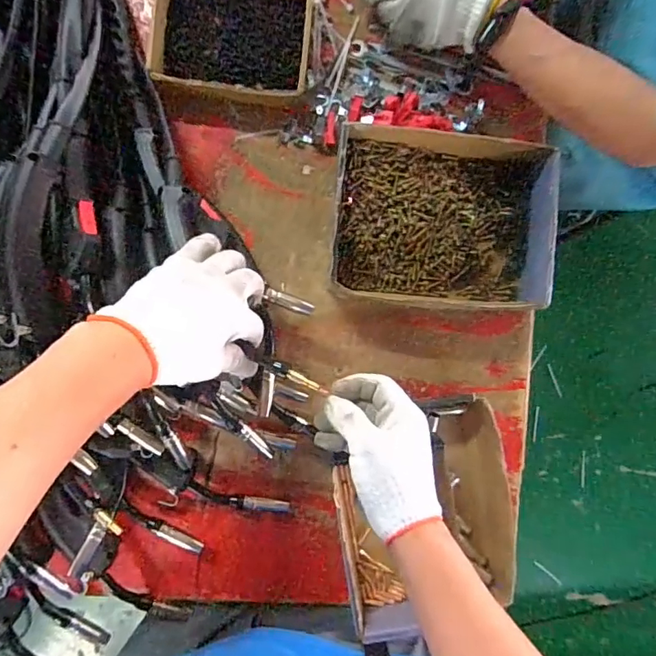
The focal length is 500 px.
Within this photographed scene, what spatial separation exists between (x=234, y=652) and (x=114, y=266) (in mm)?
389

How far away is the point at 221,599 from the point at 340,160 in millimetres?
528

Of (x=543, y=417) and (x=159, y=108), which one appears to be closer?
(x=159, y=108)

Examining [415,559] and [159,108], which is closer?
[415,559]

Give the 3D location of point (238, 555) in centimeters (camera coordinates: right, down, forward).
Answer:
(-10.6, 27.3, 60.1)

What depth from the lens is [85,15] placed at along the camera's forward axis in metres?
0.52

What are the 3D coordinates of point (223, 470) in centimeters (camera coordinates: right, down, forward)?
(-12.4, 17.0, 59.7)

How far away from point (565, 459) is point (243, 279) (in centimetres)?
130.0

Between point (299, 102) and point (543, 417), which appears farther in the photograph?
point (543, 417)

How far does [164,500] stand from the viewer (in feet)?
1.92

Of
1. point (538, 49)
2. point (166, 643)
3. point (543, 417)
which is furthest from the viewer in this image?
point (543, 417)

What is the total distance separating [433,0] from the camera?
53.6cm

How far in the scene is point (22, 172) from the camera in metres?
0.45

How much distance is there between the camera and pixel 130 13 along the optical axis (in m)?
0.60

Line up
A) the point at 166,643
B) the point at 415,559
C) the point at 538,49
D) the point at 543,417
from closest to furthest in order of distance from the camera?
the point at 415,559
the point at 538,49
the point at 166,643
the point at 543,417

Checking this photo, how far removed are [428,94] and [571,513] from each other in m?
1.30

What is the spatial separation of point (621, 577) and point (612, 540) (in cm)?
11.6

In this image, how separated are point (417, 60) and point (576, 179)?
299 millimetres

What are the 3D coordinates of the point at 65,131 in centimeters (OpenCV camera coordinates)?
(-24.3, -18.2, 46.9)

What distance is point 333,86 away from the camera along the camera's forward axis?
59.1 centimetres

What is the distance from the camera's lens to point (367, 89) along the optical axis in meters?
0.59

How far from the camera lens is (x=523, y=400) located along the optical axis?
0.61 m

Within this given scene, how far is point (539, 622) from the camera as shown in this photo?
4.696 ft
